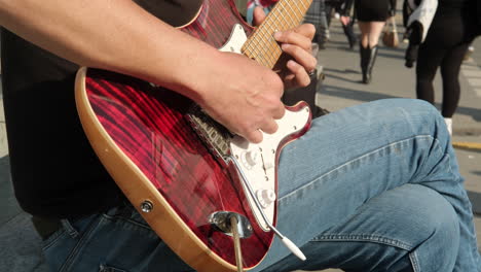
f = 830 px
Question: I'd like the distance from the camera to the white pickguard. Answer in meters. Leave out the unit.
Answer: 1.145

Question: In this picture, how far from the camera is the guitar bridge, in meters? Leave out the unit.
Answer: 1.072

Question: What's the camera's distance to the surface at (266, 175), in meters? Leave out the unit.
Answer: 1.121

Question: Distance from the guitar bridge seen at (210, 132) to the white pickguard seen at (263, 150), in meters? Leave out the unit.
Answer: 0.105

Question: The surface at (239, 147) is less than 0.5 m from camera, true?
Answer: no

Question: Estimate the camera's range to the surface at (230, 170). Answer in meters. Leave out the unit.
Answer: 1.086

